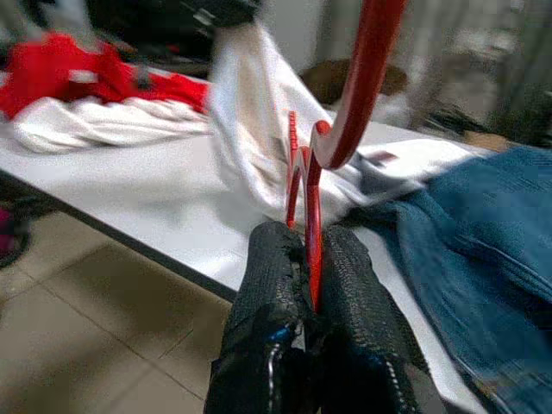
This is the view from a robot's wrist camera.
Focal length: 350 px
Question: For the log: distance between the surface at 193,20 and the surface at 492,348 in millimeters?
Answer: 306mm

Question: How far do you reckon the surface at 226,147 is from the surface at 141,123 in millimeters?
Answer: 337mm

Question: Between the surface at 498,175 and the surface at 141,123, what's closest to the camera?
Answer: The surface at 498,175

